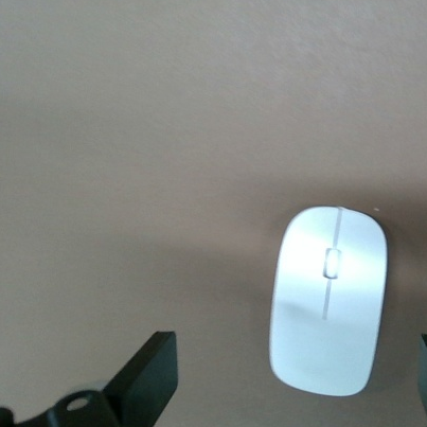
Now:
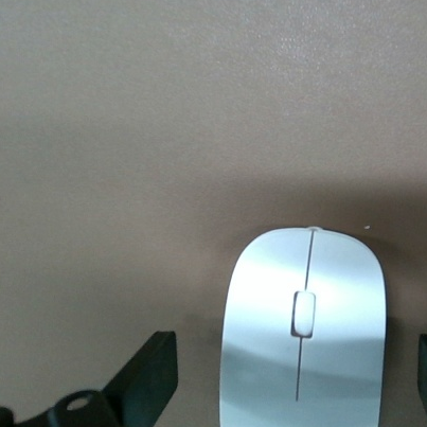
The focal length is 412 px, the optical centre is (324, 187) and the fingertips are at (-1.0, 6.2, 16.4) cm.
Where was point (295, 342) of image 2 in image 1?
[325, 283]
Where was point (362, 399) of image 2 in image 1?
[367, 333]
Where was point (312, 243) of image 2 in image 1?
[339, 217]
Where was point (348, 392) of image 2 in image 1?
[357, 327]
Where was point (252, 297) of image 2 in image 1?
[298, 253]
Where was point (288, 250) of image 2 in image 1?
[324, 222]
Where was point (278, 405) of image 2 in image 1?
[311, 330]
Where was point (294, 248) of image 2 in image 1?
[327, 220]
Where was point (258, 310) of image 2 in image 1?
[300, 264]
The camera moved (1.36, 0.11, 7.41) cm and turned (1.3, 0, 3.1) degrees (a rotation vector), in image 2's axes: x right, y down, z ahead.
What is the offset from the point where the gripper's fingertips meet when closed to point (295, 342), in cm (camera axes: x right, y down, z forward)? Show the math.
Match in image 1: (325, 283)
Lens distortion: small
Without the rotation = (325, 283) rotated by (-1.3, 0, -3.1) degrees = (330, 293)
Disparity in y = 293 - 342 = -49 px
Pixels from centre = 293 - 187 = 106 px
Depth = (focal length * move down - pixels from centre * move ahead) / disparity = (412 * 0.11 - 106 * 7.41) / (-49) = (45.32 - 785.46) / (-49) = -740.14 / (-49) = 15.1 cm
Right of the camera = (x - centre x) * depth / focal length = (295 - 324) * 15.1 / 412 = -1.1 cm
Down from the camera = (y - centre y) * depth / focal length = (342 - 187) * 15.1 / 412 = 5.7 cm
Offset = (right, down, depth) - fingertips = (-1.1, 5.7, 15.1) - (-1.0, 6.2, 16.4) = (-0.1, -0.5, -1.3) cm
Between the fingers? yes
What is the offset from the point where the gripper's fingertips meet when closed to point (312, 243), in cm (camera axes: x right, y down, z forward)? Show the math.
Match in image 1: (339, 217)
Lens distortion: small
Without the rotation = (339, 217) rotated by (-1.3, 0, -3.1) degrees = (341, 226)
Disparity in x = 341 - 312 = 29 px
Pixels from centre = 341 - 324 = 17 px
Depth = (focal length * move right - pixels from centre * move ahead) / disparity = (412 * 1.36 - 17 * 7.41) / 29 = (560.32 - 125.97) / 29 = 434.35 / 29 = 15.0 cm
Right of the camera = (x - centre x) * depth / focal length = (312 - 324) * 15.0 / 412 = -0.4 cm
Down from the camera = (y - centre y) * depth / focal length = (243 - 187) * 15.0 / 412 = 2.0 cm
Offset = (right, down, depth) - fingertips = (-0.4, 2.0, 15.0) - (-1.0, 6.2, 16.4) = (0.6, -4.2, -1.4) cm
Between the fingers? no
